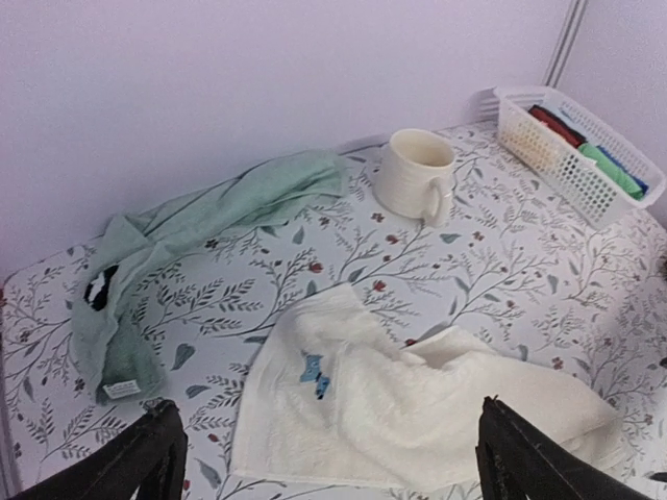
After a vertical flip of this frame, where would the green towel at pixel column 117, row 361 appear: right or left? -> Left
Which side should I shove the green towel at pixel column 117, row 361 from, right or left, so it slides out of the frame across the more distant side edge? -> Left
